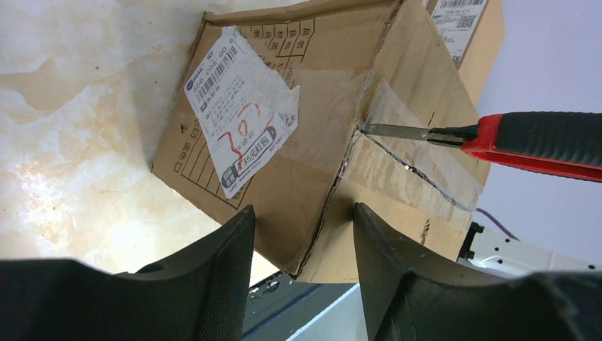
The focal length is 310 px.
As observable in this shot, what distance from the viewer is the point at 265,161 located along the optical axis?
16.0 cm

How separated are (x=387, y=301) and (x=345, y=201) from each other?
0.058 metres

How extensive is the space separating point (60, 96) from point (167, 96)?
7.1cm

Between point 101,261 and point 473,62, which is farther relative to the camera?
point 473,62

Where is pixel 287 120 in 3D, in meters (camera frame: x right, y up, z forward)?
(-0.009, 0.026, 0.158)

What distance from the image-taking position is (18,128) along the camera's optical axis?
19.0cm

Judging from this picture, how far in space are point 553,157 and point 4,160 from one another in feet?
0.924

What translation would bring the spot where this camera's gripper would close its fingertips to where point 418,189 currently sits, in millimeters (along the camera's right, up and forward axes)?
(70, 8, 43)

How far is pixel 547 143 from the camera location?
0.097m

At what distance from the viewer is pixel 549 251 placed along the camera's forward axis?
470mm

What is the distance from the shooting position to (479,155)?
0.116 meters

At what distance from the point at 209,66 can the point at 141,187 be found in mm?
115

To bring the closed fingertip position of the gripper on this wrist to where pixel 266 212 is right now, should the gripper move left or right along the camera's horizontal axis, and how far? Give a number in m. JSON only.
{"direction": "left", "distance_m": 0.019}

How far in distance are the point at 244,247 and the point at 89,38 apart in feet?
0.628

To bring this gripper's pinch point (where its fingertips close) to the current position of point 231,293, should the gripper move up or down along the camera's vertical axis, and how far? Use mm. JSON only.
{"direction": "down", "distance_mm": 18}

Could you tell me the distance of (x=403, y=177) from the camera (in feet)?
0.574

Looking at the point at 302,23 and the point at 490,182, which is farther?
the point at 490,182

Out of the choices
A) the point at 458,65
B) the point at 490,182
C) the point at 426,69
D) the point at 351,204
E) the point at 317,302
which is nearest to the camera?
the point at 351,204

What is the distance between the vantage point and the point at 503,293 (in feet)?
0.143

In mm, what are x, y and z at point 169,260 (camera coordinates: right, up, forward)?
(-37, -24, 83)

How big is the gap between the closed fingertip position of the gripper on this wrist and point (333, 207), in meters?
0.019

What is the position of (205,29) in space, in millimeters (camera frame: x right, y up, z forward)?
(-82, 114, 247)

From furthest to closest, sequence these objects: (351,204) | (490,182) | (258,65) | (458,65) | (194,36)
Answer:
(490,182) > (458,65) > (194,36) > (258,65) > (351,204)

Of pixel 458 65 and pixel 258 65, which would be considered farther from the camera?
pixel 458 65

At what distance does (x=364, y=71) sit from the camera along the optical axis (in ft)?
0.446

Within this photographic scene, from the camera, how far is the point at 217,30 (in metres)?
0.233

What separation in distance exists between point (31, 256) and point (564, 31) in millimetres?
895
